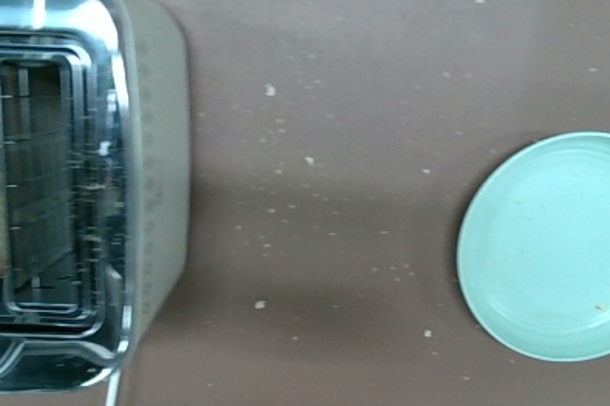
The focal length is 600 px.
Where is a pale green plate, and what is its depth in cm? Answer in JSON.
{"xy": [579, 236], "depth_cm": 51.1}
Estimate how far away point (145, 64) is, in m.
0.347
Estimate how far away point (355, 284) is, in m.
0.525
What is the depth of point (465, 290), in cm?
50.4
